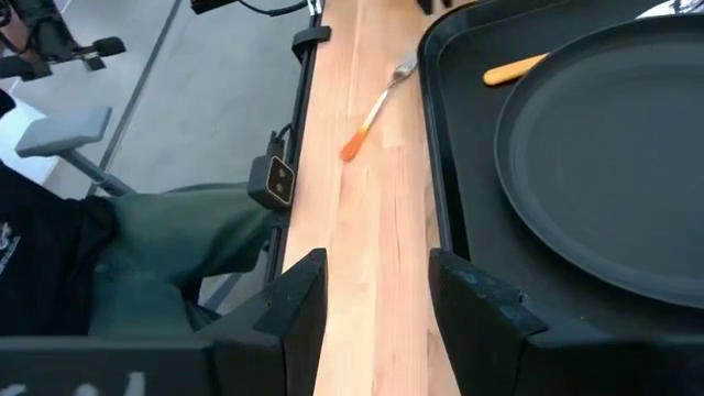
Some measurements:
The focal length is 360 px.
Prompt: The gripper needs to line up with the fork @ (407,66); what side-to-side move does that take, in centimeters?
Response: 5.9 right

Prompt: In the gripper frame, what is the left/right and up/down move toward the smooth yellow-orange handle @ (504,73), in centimeters?
Response: 15.1 right, 5.1 up

Prompt: Shift the hand to face the tray @ (495,32): how much over and up or down, in centimeters?
Response: 15.6 right, 9.5 up

Prompt: how far forward along the gripper's pointing direction is the fork @ (407,66) relative to the finger tips
I need it in centimeters.
Response: 36.6

Prompt: Work out how much the end effector should move sideways and vertically to point at the matt black plate @ (600,131). I need it in centimeters.
Response: 20.9 right, 0.4 up

Prompt: What's the forward offset of the matt black plate @ (600,131) from the fingertips along the tool axis, in centimeters?
Response: 21.6

